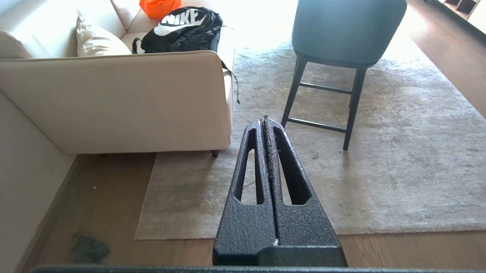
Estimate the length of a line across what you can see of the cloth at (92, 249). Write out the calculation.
True size ~ 17.4 cm
Opposite edges: (72, 247), (110, 251)
Size in the image = sqrt((110 - 72)**2 + (251 - 247)**2) = 38 px
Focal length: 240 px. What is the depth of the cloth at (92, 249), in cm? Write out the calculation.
Distance from the camera = focal length * true size / size in the image = 240 * 17.4 / 38 = 109.9 cm
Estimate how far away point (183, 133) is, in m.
1.117
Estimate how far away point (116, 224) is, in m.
1.138
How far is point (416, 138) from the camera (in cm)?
139.3
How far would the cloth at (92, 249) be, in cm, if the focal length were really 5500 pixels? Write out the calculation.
Distance from the camera = focal length * true size / size in the image = 5500 * 17.4 / 38 = 2518.4 cm
